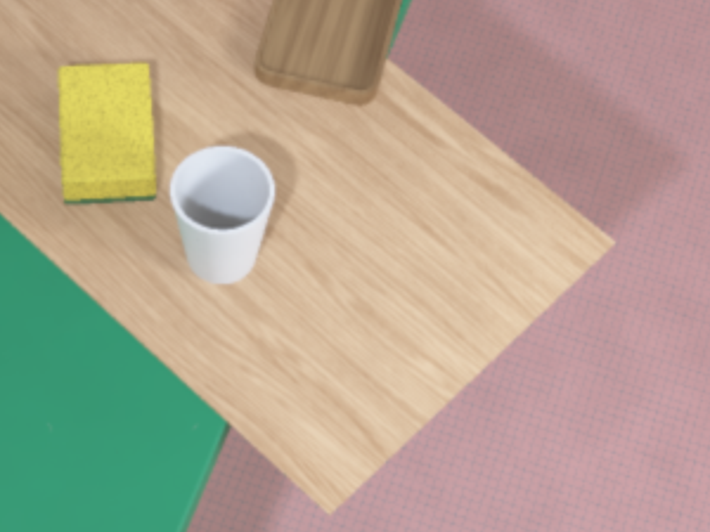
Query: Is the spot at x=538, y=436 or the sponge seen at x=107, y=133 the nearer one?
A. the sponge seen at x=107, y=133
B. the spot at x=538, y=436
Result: A. the sponge seen at x=107, y=133
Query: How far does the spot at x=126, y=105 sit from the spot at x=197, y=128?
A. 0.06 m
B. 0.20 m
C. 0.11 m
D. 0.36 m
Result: A. 0.06 m
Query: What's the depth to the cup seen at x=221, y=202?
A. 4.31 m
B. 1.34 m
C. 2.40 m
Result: B. 1.34 m
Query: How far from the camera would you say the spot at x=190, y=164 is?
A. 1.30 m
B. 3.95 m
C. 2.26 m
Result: A. 1.30 m
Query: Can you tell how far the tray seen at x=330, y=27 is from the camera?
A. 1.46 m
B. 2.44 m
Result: A. 1.46 m
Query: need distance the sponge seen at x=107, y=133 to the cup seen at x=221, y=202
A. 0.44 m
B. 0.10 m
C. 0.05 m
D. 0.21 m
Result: B. 0.10 m
